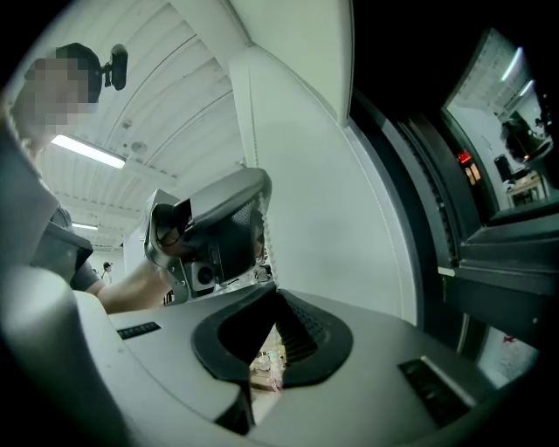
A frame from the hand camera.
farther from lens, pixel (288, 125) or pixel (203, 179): pixel (203, 179)
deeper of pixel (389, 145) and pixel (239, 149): pixel (239, 149)
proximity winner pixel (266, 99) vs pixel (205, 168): pixel (266, 99)
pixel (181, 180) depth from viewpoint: 188 cm
